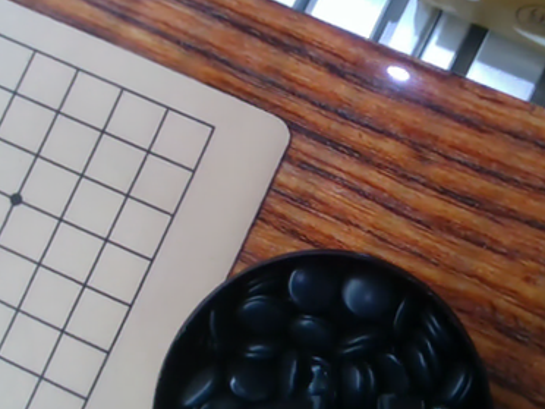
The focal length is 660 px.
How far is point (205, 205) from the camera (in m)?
0.31
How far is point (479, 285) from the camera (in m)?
0.30
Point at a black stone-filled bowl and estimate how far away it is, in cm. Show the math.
Pixel: (323, 326)
Opposite edges: (164, 360), (463, 331)
Span in the image = √((463 − 164)² + (360 − 331)²) = 300 px
Physical span ≈ 11.5 cm
Depth = focal length × physical span ÷ span in the image = 660 × 11.5 ÷ 300 = 25.3 cm
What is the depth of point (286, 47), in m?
0.31
